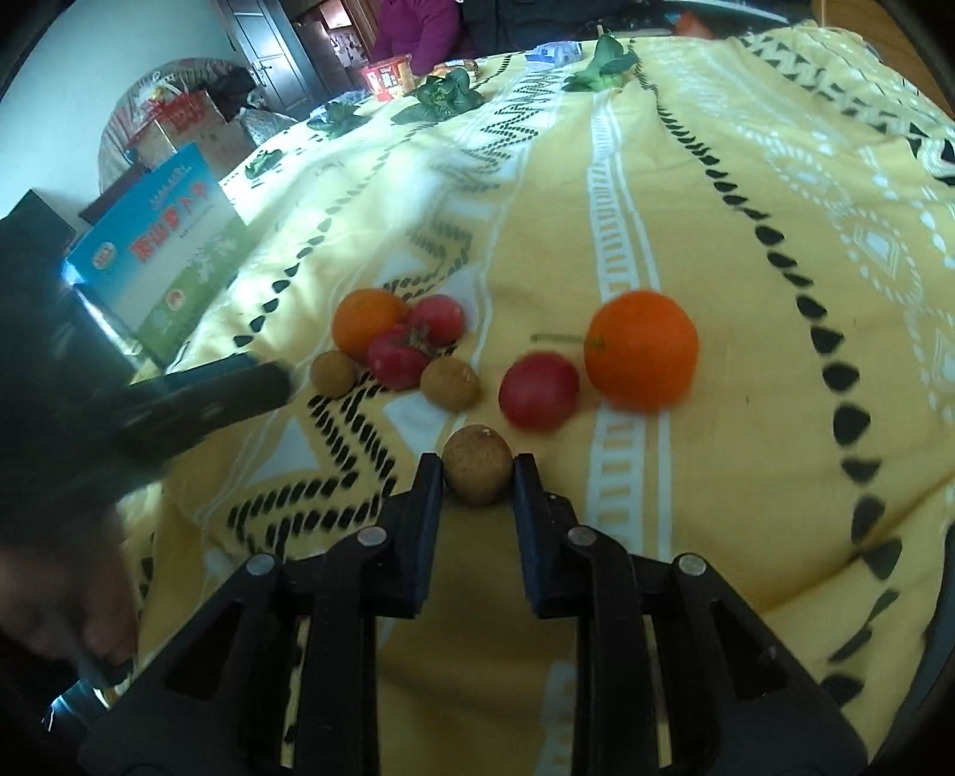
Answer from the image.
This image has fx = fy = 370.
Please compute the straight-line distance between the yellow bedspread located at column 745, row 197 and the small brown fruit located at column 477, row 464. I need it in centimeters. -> ~22.3 centimeters
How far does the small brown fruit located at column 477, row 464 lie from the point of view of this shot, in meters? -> ~0.109 meters
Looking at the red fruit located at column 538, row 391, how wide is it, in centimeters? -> ~2.8 centimeters
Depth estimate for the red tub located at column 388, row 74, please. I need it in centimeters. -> ~61.6 centimeters
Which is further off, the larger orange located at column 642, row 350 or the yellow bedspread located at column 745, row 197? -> the yellow bedspread
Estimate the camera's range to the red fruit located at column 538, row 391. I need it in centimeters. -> ~12.1 centimeters
